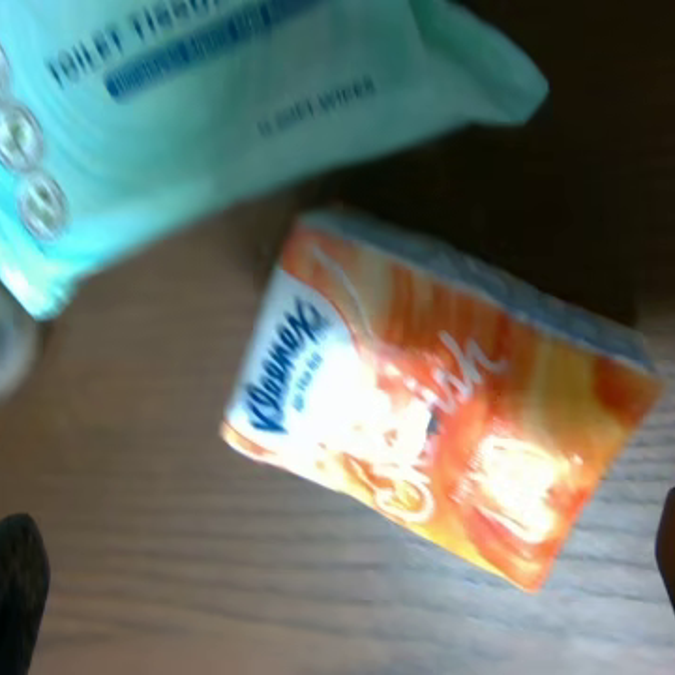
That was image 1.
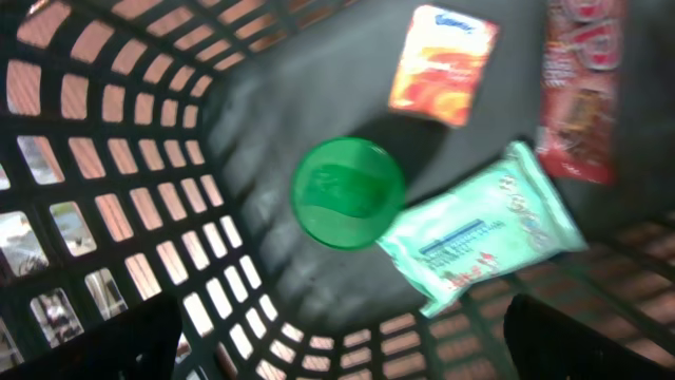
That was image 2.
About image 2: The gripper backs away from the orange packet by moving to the left.
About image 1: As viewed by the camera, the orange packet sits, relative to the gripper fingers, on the right.
